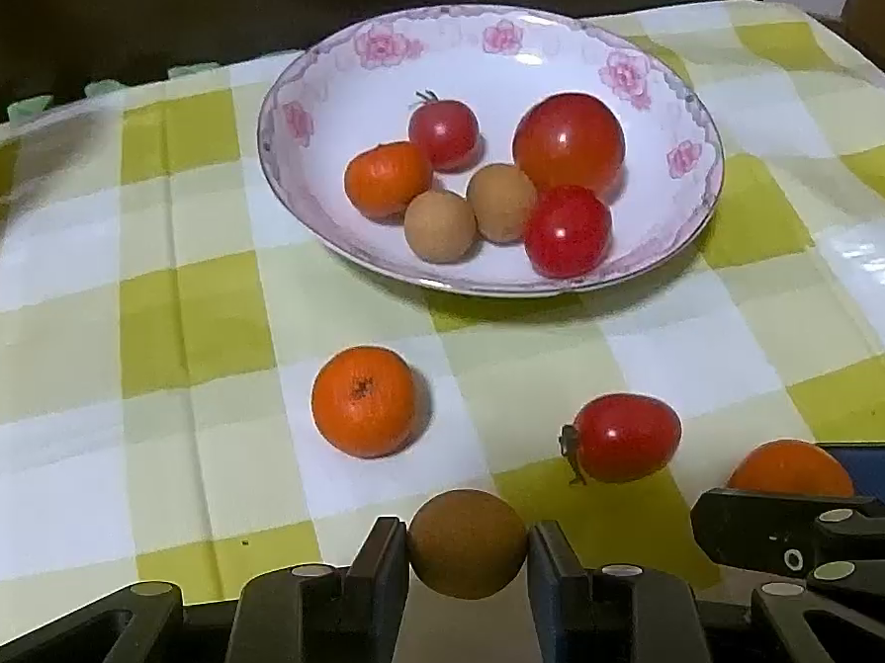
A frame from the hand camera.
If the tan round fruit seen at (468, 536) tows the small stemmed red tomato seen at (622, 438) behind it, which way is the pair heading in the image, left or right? left
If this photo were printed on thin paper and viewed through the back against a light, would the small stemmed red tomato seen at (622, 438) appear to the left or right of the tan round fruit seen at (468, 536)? left
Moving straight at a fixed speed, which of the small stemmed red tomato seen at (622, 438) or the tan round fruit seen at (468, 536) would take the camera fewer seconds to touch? the tan round fruit
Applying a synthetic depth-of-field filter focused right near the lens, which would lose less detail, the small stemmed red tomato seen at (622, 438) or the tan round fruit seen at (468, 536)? the tan round fruit
